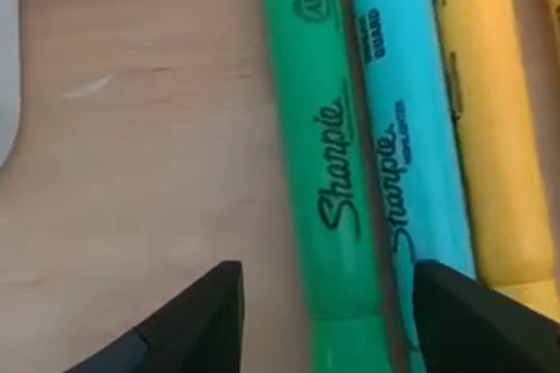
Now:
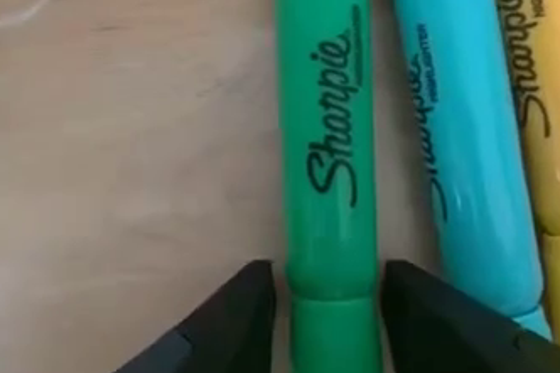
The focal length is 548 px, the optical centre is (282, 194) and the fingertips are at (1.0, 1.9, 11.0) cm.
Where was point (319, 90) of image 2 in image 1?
[322, 145]
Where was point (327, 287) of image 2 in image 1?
[339, 307]
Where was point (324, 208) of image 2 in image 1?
[334, 242]
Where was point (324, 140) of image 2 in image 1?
[330, 186]
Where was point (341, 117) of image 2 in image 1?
[342, 166]
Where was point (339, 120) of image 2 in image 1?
[341, 169]
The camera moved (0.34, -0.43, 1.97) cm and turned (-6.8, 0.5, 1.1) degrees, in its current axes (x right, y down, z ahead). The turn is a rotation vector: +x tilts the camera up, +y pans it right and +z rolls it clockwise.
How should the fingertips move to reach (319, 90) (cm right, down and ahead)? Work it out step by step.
Match in image 1: (322, 145)
Lens distortion: too large to triangulate
Depth ≈ 9.3 cm
Right of the camera = (x - centre x) * depth / focal length = (319 - 282) * 9.3 / 548 = 0.6 cm
Down from the camera = (y - centre y) * depth / focal length = (90 - 194) * 9.3 / 548 = -1.8 cm
From the fingertips = (right, down, depth) - fingertips = (0.6, -1.8, 9.3) - (1.0, 1.9, 11.0) = (-0.4, -3.7, -1.7) cm
Would closing now pinch that exact spot? no
